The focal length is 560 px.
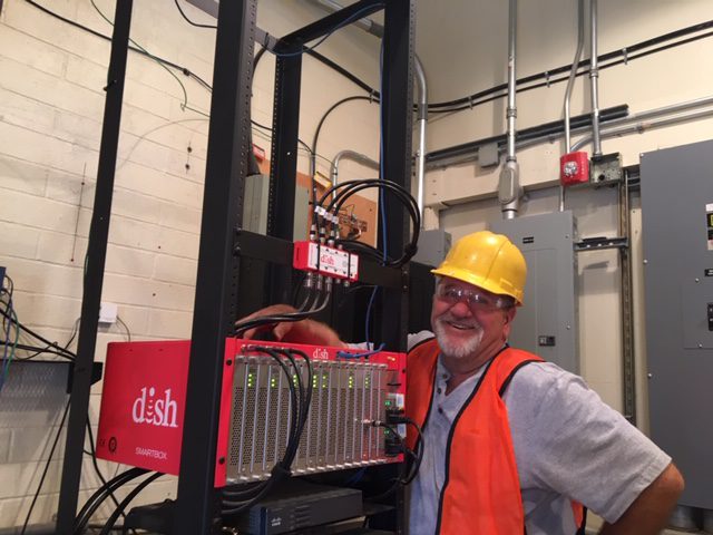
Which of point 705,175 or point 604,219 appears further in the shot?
point 604,219

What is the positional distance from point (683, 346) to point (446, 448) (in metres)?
1.57

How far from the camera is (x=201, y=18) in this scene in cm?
274

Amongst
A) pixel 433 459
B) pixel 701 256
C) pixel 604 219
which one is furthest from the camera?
pixel 604 219

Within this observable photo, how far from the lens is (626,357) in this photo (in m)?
2.84

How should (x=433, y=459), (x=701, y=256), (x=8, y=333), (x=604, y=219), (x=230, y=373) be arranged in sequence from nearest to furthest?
(x=230, y=373) < (x=433, y=459) < (x=8, y=333) < (x=701, y=256) < (x=604, y=219)

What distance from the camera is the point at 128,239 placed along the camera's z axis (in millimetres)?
2322

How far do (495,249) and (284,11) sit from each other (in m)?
2.21

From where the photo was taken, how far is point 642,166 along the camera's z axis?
267 centimetres

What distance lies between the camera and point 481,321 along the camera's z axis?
1661 millimetres

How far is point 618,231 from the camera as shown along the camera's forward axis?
2984 millimetres

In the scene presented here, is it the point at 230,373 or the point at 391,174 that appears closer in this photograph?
the point at 230,373

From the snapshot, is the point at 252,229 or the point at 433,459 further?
the point at 252,229

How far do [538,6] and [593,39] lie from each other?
533 mm

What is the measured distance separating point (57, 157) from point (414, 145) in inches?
93.6

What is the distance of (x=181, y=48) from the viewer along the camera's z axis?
2.60 meters

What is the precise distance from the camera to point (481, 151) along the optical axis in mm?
3557

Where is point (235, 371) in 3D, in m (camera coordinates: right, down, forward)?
(-0.21, 0.18, 0.97)

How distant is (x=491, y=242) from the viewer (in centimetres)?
171

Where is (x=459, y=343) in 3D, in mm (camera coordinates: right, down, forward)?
(296, 219, 1614)

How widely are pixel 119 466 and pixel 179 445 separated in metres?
1.43

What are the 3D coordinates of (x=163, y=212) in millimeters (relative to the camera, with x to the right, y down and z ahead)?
(-844, -241, 2451)

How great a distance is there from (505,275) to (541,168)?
1.83 m
